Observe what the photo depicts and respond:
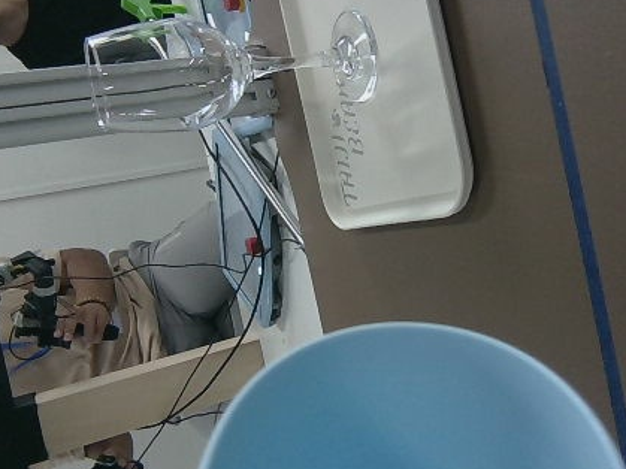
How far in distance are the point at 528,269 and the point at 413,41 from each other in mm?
172

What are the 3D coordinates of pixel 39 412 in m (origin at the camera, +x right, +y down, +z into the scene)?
(-0.451, 0.295, 1.177)

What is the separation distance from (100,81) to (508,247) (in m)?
0.280

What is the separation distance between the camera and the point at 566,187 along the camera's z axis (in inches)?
14.38

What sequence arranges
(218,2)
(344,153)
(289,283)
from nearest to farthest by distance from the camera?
1. (344,153)
2. (218,2)
3. (289,283)

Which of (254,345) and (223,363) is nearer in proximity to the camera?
(223,363)

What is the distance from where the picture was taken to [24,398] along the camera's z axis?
3.917 feet

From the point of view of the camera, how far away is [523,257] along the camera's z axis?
1.344 ft

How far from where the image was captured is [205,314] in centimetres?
161.3

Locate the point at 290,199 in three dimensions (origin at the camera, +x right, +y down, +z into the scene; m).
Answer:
(-0.032, -0.051, 1.010)

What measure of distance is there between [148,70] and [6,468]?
926mm

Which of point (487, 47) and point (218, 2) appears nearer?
point (487, 47)

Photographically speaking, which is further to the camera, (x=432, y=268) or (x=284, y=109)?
(x=284, y=109)

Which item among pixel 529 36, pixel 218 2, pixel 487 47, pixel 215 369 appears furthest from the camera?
pixel 215 369

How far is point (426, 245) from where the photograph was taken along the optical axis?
507mm

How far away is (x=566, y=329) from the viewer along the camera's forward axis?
1.276 feet

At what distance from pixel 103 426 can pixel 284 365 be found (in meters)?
1.119

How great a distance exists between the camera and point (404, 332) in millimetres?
193

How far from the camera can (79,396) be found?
120.1 centimetres

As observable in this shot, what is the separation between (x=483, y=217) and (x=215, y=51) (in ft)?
0.691

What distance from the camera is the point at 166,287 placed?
1590mm

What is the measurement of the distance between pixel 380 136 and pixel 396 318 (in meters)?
0.152

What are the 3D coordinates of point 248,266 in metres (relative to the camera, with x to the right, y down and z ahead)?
(-0.105, 0.053, 1.150)
